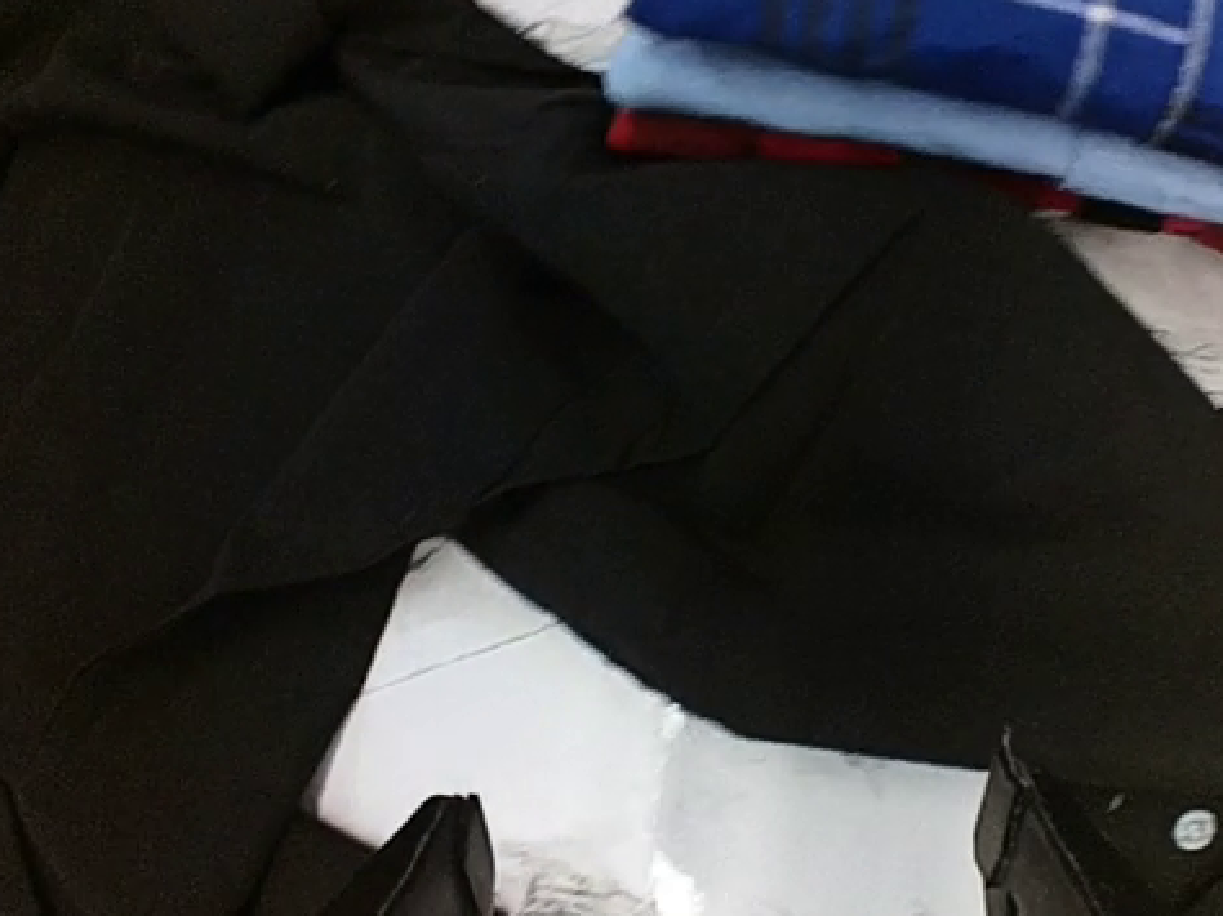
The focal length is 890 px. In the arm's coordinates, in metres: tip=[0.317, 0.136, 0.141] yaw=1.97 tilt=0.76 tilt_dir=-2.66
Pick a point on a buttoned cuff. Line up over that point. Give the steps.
Buttoned cuff: at (1188, 832)
Where the gripper would land: (748, 745)
Offset right in the picture ≈ 0.121 m
Offset up in the picture ≈ -0.037 m
Picture right, in the arm's axes = (cos(yaw), sin(yaw)) = (cos(1.97), sin(1.97)) = (-0.389, 0.921)
Picture up, in the arm's axes = (-sin(yaw), cos(yaw)) = (-0.921, -0.389)
Move = offset right × picture right + offset up × picture up = 0.121 × (-0.389, 0.921) + (-0.037) × (-0.921, -0.389) = (-0.013, 0.126) m
Target = tip + move = (0.317, 0.136) + (-0.013, 0.126) = (0.304, 0.262) m
Distance to move = √((-0.013)² + 0.126²) = 0.127 m
Lined up to begin with (within 0.02 m)? 0.127 ≥ 0.02, so no
